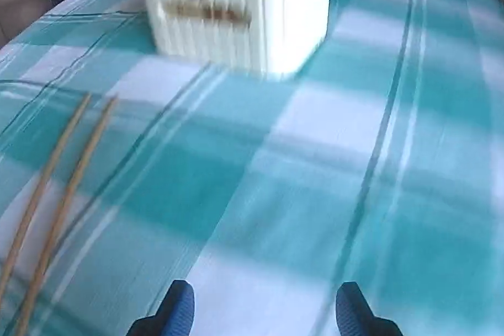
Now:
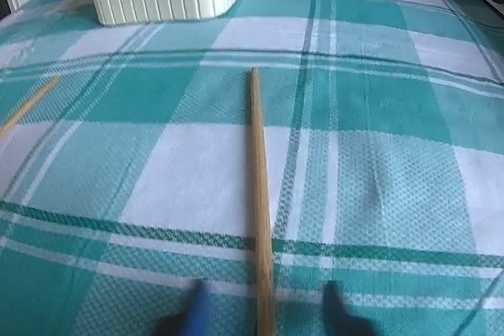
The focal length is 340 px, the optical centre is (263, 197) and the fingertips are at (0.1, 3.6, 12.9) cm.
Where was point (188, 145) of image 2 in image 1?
[220, 285]
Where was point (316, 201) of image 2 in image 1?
out of view
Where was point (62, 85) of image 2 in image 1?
[104, 140]
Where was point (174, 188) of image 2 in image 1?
out of view
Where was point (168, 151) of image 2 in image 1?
[200, 285]
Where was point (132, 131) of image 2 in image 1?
[168, 245]
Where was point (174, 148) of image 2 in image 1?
[206, 283]
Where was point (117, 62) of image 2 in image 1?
[166, 125]
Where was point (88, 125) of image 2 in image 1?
[125, 218]
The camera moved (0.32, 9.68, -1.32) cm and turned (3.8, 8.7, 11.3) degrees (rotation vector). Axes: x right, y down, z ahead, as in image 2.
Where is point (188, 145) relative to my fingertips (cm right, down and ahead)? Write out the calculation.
Same point in image 1: (220, 285)
Lens distortion: small
Without the rotation = (220, 285) rotated by (-3.8, -8.7, -11.3) degrees = (187, 325)
Parallax in y = 325 − 145 = 180 px
Pixels from centre = 325 − 197 = 128 px
Depth = (focal length × move down − pixels from centre × move ahead) ÷ parallax = (340 × 9.68 − 128 × (-1.32)) ÷ 180 = (3291.2 − (-168.96)) ÷ 180 = 3460.16 ÷ 180 = 19.2 cm
Right of the camera = (x − centre x) × depth ÷ focal length = (188 − 263) × 19.2 ÷ 340 = -4.2 cm
Down from the camera = (y − centre y) × depth ÷ focal length = (145 − 197) × 19.2 ÷ 340 = -2.9 cm
Offset = (right, down, depth) − fingertips = (-4.2, -2.9, 19.2) − (0.1, 3.6, 12.9) = (-4.3, -6.5, 6.3) cm
Between the fingers? no
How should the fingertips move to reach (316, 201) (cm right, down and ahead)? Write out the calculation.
Same point in image 1: out of view, so can't triangulate
Depth by eye ≈ 16.2 cm
Right of the camera = (x − centre x) × depth ÷ focal length = (316 − 263) × 16.2 ÷ 340 = 2.5 cm
Down from the camera = (y − centre y) × depth ÷ focal length = (201 − 197) × 16.2 ÷ 340 = 0.2 cm
Offset = (right, down, depth) − fingertips = (2.5, 0.2, 16.2) − (0.1, 3.6, 12.9) = (2.4, -3.4, 3.3) cm
Between the fingers? no
